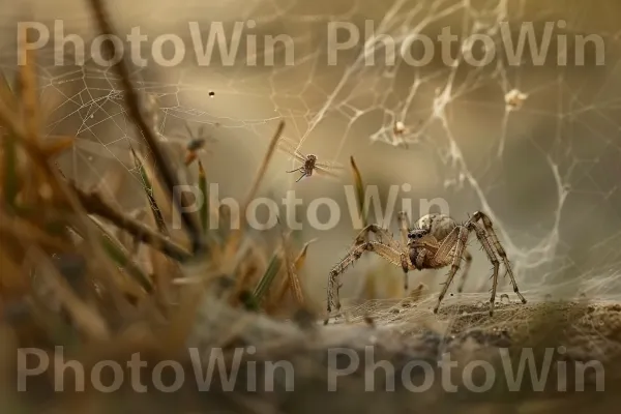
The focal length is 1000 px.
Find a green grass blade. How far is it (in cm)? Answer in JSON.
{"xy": [149, 193], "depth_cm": 14.0}
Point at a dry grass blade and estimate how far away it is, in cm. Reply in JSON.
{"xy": [253, 191], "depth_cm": 13.7}
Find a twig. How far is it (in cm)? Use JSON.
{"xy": [129, 225], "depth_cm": 12.5}
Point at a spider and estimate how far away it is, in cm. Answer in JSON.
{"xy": [427, 250], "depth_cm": 16.7}
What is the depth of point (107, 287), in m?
0.118
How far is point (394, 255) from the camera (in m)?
0.170
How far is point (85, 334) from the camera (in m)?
0.111
